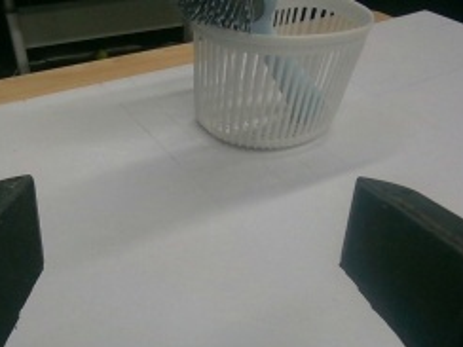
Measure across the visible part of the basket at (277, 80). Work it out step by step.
Physical size ≈ 12.3 cm
Edge pixels: (194, 74), (351, 74)
Size in the image = 351 - 194 = 157 px
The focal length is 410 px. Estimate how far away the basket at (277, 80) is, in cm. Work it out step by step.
Depth = focal length × physical size / size in the image = 410 × 12.3 / 157 = 32.1 cm
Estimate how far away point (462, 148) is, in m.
0.357
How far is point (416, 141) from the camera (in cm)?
36.3
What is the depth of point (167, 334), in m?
0.218
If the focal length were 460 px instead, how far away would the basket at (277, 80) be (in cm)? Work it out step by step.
Depth = focal length × physical size / size in the image = 460 × 12.3 / 157 = 36.0 cm
